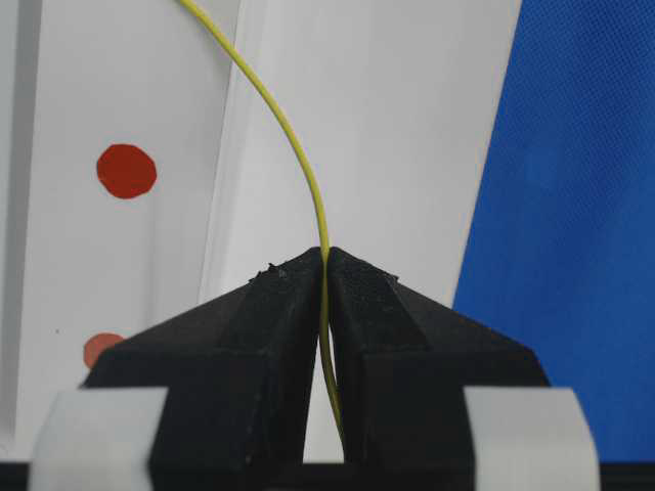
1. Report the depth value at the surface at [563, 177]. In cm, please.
21.9 cm
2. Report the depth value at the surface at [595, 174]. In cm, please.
21.8 cm
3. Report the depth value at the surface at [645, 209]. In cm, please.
22.0 cm
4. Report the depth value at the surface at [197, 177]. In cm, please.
19.2 cm
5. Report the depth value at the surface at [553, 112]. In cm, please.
21.3 cm
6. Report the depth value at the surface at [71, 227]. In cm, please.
19.4 cm
